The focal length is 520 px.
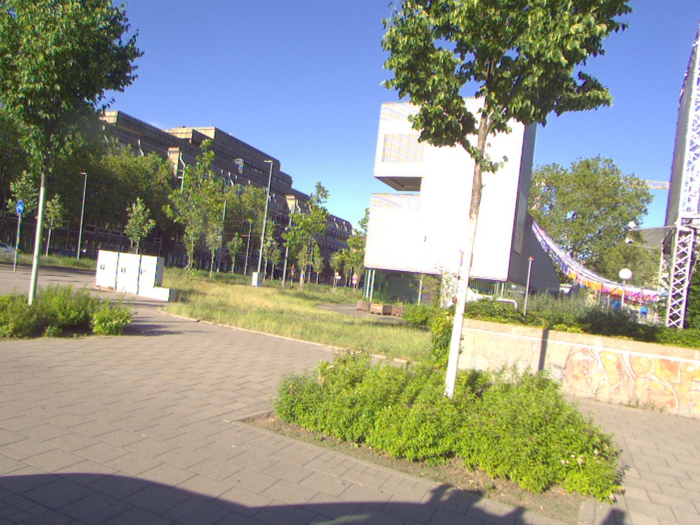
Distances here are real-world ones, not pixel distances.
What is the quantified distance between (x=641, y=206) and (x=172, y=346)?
73.5 m

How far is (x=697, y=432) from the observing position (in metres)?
6.74

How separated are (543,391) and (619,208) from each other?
66.5 m

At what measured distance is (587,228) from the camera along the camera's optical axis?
220 ft

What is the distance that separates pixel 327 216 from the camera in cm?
3848

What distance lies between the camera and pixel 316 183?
38157mm

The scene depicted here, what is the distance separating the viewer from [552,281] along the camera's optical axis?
54401 millimetres

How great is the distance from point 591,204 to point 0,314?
7648 centimetres

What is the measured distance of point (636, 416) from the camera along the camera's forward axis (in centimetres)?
724

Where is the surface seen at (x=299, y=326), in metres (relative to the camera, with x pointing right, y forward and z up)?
(-1.13, 11.47, -1.37)

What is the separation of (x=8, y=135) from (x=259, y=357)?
59085 mm

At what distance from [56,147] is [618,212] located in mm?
67993

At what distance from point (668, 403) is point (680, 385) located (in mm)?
305

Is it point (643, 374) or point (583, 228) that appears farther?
point (583, 228)

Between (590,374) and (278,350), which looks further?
(278,350)

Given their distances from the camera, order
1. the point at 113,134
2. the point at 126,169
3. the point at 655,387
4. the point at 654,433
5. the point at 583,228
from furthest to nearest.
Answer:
the point at 126,169 → the point at 583,228 → the point at 113,134 → the point at 655,387 → the point at 654,433

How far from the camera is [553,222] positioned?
7762cm

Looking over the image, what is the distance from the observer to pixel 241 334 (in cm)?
1040

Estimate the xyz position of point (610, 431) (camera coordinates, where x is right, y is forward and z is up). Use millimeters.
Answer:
(2980, 6138, -1877)

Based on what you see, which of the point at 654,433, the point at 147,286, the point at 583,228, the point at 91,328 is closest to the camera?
the point at 654,433

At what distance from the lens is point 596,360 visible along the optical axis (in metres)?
8.16

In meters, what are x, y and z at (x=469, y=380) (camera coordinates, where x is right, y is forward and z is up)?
(1.34, 5.96, -1.29)
